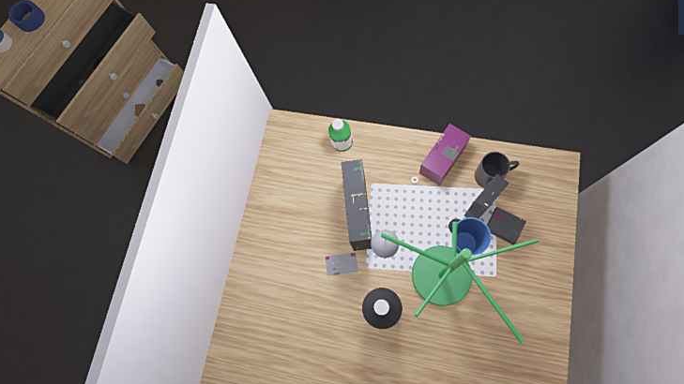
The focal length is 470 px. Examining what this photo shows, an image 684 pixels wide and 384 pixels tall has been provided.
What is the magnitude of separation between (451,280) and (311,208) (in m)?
0.433

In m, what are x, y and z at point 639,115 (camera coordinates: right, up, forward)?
(1.416, 0.364, 2.189)

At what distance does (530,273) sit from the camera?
1.231 m

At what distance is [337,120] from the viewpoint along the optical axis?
4.123 ft

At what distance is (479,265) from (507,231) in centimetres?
11.6

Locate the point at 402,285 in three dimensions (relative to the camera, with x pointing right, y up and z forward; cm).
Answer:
(16.2, -25.1, 125.5)

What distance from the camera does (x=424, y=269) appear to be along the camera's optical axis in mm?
1247

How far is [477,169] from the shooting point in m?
1.273

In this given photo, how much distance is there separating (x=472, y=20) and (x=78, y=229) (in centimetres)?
225.8

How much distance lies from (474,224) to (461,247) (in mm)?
83

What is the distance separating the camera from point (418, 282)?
4.065 ft

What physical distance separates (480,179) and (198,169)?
73.3cm

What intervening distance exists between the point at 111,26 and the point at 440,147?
1604 millimetres

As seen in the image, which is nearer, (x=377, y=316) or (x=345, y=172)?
(x=377, y=316)

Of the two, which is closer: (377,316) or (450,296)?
(377,316)

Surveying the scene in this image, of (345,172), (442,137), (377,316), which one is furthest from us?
(442,137)

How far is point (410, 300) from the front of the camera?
48.94 inches

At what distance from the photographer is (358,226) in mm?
1149

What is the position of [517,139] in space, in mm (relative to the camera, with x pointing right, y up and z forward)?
(842, 254, 2216)

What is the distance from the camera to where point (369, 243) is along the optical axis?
118.6cm

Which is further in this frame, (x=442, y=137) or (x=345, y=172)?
(x=442, y=137)

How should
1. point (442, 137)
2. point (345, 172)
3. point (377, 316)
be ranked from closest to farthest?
1. point (377, 316)
2. point (345, 172)
3. point (442, 137)

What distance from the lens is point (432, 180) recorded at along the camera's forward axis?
1.313m
